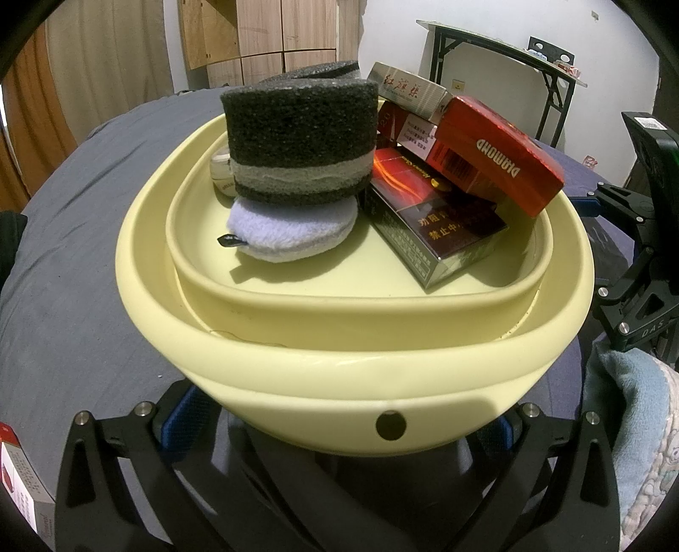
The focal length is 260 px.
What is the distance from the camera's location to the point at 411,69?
4.746ft

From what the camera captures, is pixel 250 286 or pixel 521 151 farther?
pixel 250 286

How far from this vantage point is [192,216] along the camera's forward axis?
0.418 ft

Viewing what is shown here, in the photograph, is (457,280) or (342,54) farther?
(342,54)

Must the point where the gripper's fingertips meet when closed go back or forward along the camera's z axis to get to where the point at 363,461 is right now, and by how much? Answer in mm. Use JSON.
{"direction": "back", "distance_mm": 57}

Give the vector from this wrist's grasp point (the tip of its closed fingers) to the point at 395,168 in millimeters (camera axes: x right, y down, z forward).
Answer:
(33, -95, 2)

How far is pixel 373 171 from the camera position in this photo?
0.426 feet

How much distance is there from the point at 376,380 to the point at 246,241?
0.260 feet

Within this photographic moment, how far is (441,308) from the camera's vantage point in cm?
7.2

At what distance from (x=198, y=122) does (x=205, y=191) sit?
20.6cm

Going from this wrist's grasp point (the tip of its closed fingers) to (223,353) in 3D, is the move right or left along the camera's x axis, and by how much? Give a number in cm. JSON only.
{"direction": "left", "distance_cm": 2.8}

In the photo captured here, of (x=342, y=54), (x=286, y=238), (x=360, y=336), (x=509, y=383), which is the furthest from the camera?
(x=342, y=54)

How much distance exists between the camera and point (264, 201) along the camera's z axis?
97 millimetres

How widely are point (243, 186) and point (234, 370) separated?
7.3cm

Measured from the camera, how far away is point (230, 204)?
0.15 metres

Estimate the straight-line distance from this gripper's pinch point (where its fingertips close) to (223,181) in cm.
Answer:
11.8

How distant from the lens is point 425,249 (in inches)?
4.08

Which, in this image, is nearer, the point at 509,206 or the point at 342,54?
the point at 509,206

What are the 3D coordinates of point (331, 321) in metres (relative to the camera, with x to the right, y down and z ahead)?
(-0.002, 0.013, 0.075)

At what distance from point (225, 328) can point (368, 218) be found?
0.09 meters

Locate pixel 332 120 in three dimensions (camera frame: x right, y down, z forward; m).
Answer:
(-0.002, -0.051, 0.073)

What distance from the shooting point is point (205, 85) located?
1483 mm

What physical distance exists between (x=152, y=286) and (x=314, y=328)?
65mm

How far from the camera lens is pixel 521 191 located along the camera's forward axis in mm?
76

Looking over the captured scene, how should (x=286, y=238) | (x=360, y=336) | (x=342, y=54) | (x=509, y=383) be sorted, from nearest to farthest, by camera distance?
(x=509, y=383) → (x=360, y=336) → (x=286, y=238) → (x=342, y=54)

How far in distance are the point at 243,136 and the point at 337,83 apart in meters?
0.04

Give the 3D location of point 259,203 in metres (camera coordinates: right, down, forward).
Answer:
(-0.032, -0.031, 0.101)
